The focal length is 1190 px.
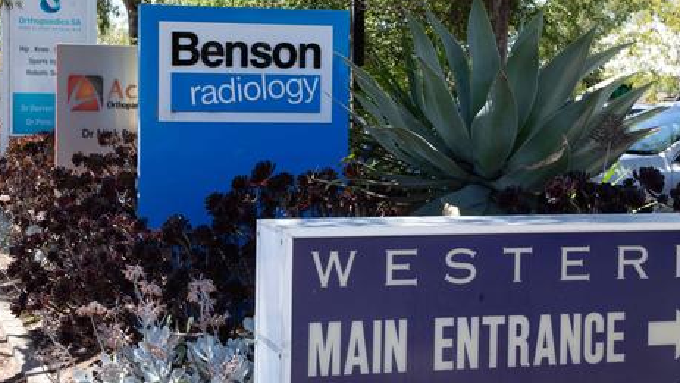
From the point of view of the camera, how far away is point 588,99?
613 centimetres

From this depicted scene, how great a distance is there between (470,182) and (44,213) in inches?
187

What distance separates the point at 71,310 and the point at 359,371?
3982 mm

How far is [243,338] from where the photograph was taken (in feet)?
19.8

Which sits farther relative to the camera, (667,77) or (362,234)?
(667,77)

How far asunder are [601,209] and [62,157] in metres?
7.22

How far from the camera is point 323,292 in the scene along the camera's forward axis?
3649 mm

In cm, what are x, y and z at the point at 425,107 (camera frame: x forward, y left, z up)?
(630, -45, 44)

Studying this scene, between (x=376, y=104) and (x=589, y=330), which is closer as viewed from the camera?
(x=589, y=330)

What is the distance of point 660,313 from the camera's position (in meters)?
3.98

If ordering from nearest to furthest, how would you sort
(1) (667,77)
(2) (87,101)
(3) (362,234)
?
(3) (362,234) → (2) (87,101) → (1) (667,77)

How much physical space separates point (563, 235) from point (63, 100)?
27.4ft

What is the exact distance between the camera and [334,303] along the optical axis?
3660 millimetres

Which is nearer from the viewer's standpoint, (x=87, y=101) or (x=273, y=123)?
(x=273, y=123)

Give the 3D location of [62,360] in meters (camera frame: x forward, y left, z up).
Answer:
(6.85, 1.61, -0.98)

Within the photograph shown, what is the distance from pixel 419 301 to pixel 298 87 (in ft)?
13.1

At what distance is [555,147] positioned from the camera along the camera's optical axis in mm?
6189

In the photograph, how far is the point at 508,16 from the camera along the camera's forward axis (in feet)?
40.3

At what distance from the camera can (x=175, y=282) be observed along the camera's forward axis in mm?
6344

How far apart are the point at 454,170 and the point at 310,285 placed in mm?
2719

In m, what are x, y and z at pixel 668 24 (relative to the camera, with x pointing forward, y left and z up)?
(43.38, -11.84, 6.03)

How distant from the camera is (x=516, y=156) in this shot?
6.18m

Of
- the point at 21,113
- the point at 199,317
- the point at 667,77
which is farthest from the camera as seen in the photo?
the point at 667,77
